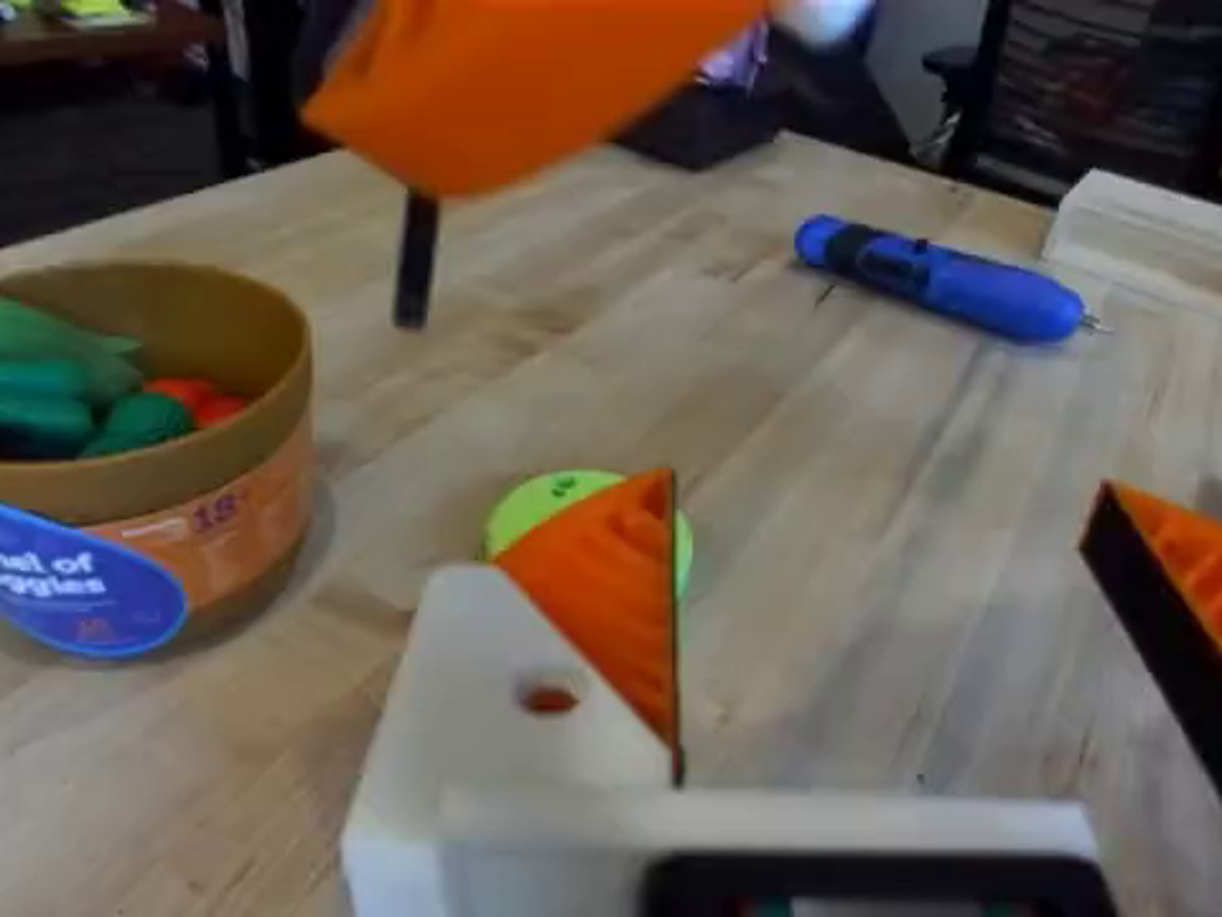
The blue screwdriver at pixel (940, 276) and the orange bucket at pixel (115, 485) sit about 542 mm from each other.
